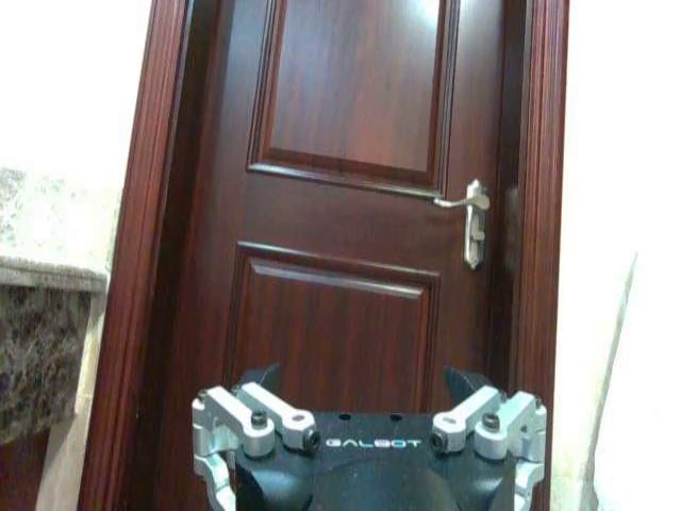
sensor-to-point at (414, 115) distance	78 centimetres
depth of the point at (653, 444)	63 centimetres
the point at (580, 152) depth value	67 centimetres
the point at (83, 80) camera depth	68 centimetres
the point at (239, 35) distance from viewpoint	79 centimetres
the point at (415, 272) range from camera	75 centimetres
